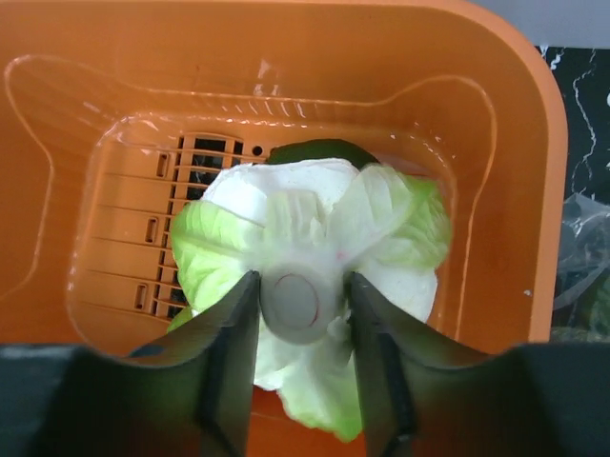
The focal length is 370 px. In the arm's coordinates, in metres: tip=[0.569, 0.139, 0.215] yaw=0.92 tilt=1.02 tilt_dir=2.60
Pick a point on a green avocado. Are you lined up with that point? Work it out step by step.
Green avocado: at (312, 149)
Going straight down, the gripper lands at: (304, 281)
Gap right in the picture ≈ -0.016 m (measured parallel to the ground, though from here the point appears right of the landing spot)
Gap up in the picture ≈ 0.100 m
Picture right, in the arm's axes = (cos(yaw), sin(yaw)) = (cos(0.92), sin(0.92)) = (0.606, 0.796)
Picture up, in the arm's axes = (-sin(yaw), cos(yaw)) = (-0.796, 0.606)
Move = gap right * picture right + gap up * picture up = -0.016 * (0.606, 0.796) + 0.100 * (-0.796, 0.606) = (-0.089, 0.048) m
Target = tip + move = (0.569, 0.139) + (-0.089, 0.048) = (0.480, 0.187) m
Distance to move = sqrt((-0.089)^2 + 0.048^2) = 0.101 m
Lined up (within 0.02 m)? 0.101 >= 0.02, so no
